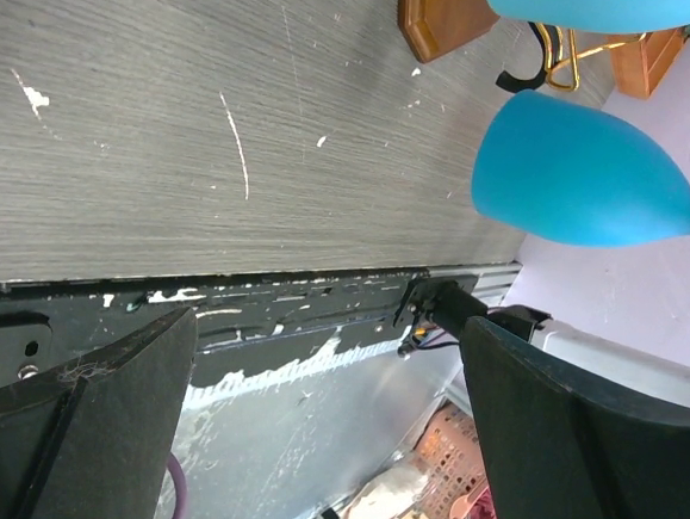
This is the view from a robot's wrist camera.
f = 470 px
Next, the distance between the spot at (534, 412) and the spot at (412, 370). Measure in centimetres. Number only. 68.5
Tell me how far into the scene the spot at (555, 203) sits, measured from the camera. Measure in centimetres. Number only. 25.9
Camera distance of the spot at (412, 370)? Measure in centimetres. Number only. 75.9
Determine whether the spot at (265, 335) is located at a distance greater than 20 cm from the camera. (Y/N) Y
